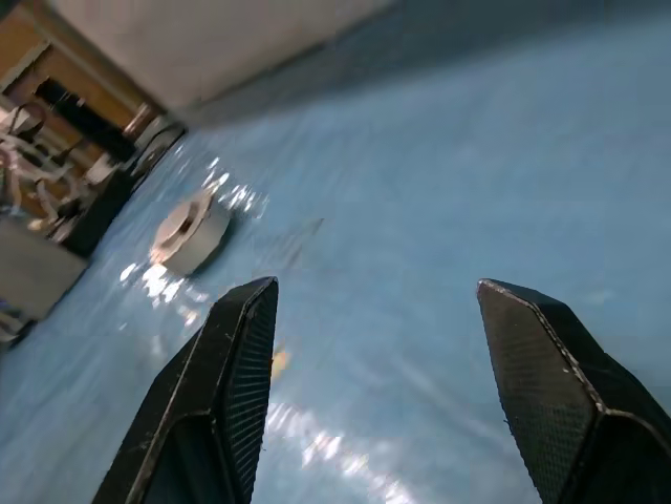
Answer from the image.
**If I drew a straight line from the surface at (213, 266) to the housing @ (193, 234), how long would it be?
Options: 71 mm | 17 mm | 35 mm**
35 mm

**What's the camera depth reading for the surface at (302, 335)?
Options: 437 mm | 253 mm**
253 mm

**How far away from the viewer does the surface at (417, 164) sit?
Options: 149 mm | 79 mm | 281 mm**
281 mm

